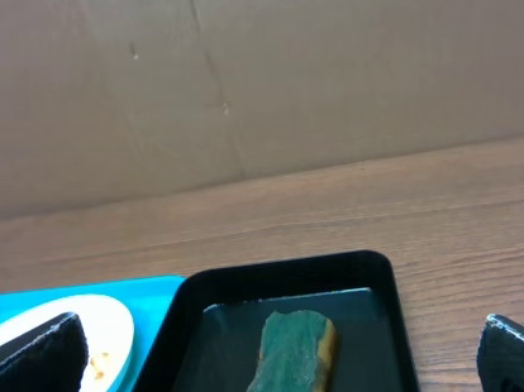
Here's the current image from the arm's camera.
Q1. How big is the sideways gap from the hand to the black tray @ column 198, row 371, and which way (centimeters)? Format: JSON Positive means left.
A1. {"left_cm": 6.5}

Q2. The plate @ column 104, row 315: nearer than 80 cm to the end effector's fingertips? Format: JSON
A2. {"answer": true}

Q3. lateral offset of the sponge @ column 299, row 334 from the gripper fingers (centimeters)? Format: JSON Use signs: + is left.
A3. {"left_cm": -1.3}

